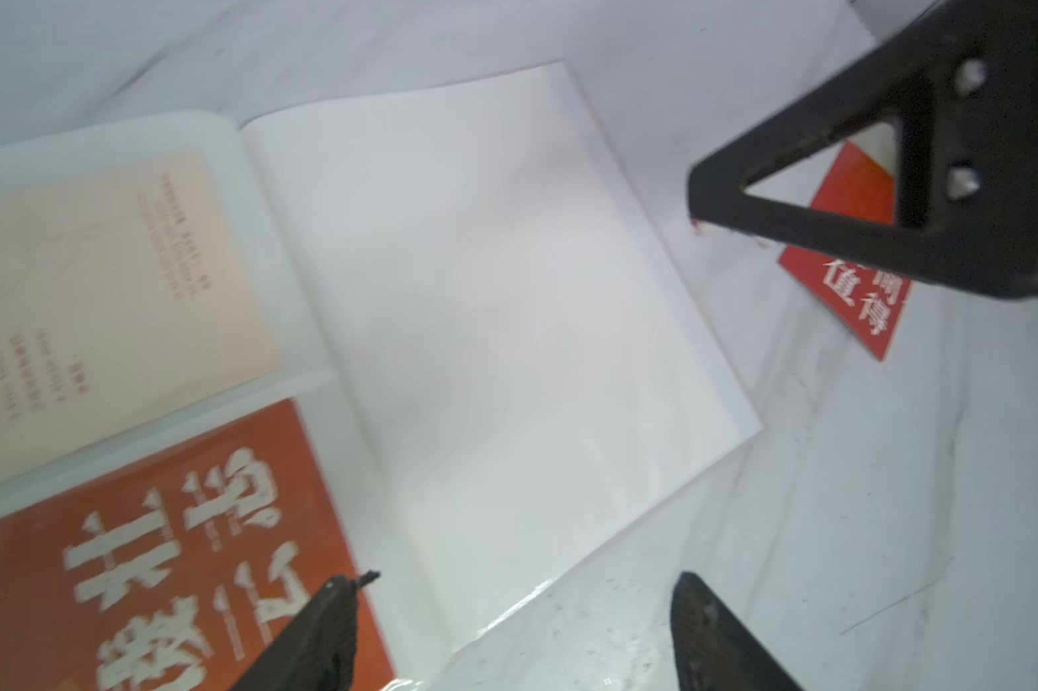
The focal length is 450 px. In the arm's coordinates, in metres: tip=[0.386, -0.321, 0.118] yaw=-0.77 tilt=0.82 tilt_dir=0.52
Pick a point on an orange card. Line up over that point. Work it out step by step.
Orange card: at (85, 618)
Going straight down, the gripper lands at: (431, 546)
Offset right in the picture: about -0.106 m
Offset up in the picture: about -0.013 m
Picture right, in the arm's axes = (cos(yaw), sin(yaw)) = (cos(-0.77), sin(-0.77)) = (0.718, -0.696)
Picture up, in the arm's axes = (-sin(yaw), cos(yaw)) = (0.696, 0.718)
Move = offset right * picture right + offset up * picture up = -0.106 * (0.718, -0.696) + (-0.013) * (0.696, 0.718) = (-0.085, 0.064) m
New position = tip + move = (0.386, -0.321) + (-0.085, 0.064) = (0.301, -0.257) m
Distance to move = sqrt((-0.085)^2 + 0.064^2) = 0.106 m
Lined up before moving (within 0.02 m)? 0.106 >= 0.02, so no
